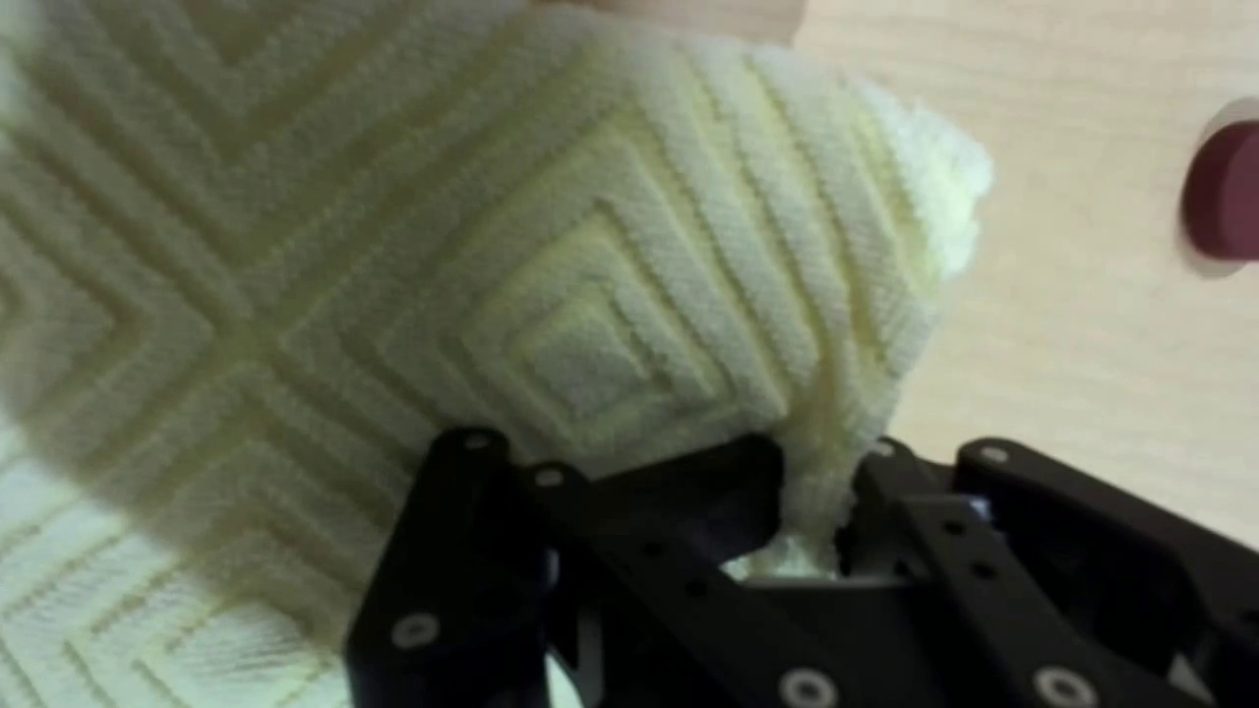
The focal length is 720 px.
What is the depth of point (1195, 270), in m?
0.219
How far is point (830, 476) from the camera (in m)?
0.134
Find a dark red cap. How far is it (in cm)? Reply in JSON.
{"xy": [1222, 185], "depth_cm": 20.4}
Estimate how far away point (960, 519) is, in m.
0.099
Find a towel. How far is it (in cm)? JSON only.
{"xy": [390, 219], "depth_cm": 13.0}
